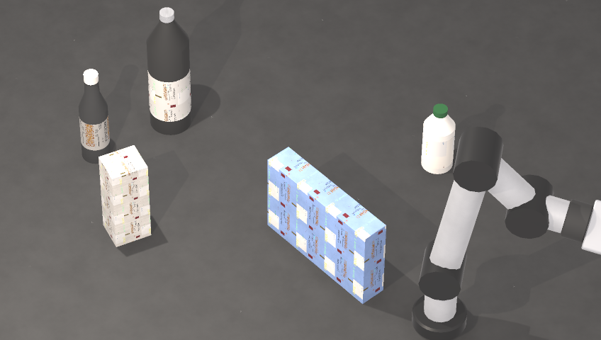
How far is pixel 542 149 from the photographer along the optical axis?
5353 millimetres

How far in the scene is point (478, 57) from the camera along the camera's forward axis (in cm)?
554.8

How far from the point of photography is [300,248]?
513.2 centimetres

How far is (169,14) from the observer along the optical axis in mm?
5174

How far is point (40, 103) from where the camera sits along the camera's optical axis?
543.4cm

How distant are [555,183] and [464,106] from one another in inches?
11.38

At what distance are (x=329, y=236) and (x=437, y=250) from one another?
271mm

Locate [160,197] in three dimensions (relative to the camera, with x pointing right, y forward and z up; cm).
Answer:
(-28.9, 524.5, -5.8)

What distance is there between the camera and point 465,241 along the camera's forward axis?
4.806 m

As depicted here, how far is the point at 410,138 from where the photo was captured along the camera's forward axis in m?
5.372

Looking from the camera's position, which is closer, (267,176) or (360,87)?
(267,176)

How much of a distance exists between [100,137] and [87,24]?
1.428 feet

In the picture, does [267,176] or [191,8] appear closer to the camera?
[267,176]

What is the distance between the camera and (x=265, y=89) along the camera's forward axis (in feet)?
17.949

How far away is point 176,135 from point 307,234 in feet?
1.469

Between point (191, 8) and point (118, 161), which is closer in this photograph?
point (118, 161)

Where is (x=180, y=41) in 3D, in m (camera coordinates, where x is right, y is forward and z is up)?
(-0.246, 5.208, 0.264)
